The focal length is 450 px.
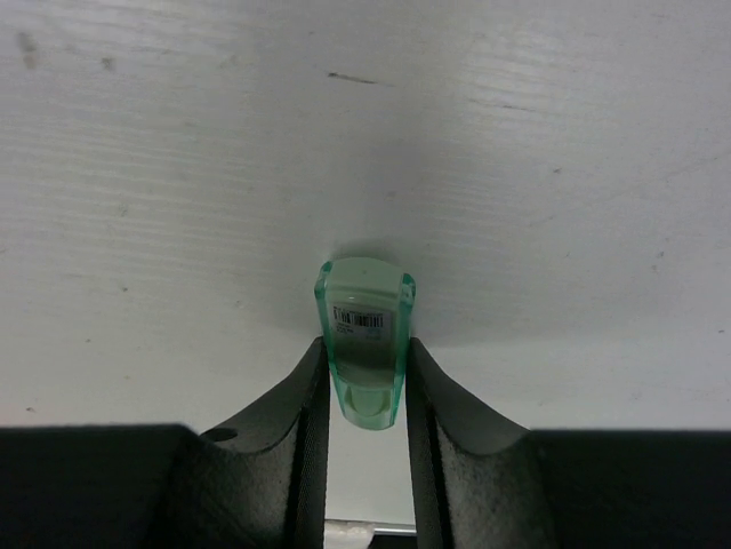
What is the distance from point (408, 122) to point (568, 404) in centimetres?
14.1

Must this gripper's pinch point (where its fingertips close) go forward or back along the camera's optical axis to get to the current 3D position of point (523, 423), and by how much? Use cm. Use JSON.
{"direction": "forward", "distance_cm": 4.6}

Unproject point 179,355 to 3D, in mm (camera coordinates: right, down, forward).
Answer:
(-69, 26, 158)

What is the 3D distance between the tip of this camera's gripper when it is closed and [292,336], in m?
0.026

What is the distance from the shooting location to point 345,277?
0.383ft

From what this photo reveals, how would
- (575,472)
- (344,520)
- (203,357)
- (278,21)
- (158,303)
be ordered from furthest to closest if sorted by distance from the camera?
1. (344,520)
2. (203,357)
3. (158,303)
4. (278,21)
5. (575,472)

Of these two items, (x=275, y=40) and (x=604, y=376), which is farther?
(x=604, y=376)

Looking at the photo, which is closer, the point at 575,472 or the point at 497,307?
the point at 575,472

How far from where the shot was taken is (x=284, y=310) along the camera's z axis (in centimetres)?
14.1

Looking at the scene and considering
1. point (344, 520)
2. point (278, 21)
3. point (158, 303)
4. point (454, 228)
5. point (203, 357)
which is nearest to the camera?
point (278, 21)

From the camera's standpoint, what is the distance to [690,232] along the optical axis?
0.117m

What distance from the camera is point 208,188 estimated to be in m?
0.108

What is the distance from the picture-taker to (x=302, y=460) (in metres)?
0.074

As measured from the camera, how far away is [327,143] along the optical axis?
99mm

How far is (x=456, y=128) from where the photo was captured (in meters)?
0.096

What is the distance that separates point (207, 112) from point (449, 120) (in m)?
0.051

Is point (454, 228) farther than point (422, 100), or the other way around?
point (454, 228)

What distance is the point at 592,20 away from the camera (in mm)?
81

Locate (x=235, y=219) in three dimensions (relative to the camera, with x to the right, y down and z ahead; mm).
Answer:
(-35, -16, 114)

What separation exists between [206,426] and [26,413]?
7.6cm

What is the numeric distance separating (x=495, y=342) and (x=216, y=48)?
4.61 inches

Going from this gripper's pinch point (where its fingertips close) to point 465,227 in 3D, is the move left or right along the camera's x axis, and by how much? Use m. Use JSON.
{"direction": "right", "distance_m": 0.025}

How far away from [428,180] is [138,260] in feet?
0.273

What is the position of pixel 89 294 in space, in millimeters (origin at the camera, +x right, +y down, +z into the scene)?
(-87, 4, 135)

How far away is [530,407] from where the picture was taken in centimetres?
18.5

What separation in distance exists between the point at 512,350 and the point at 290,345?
0.076 meters

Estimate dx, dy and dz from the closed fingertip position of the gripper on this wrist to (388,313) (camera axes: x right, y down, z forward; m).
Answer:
(0.005, -0.009, -0.032)
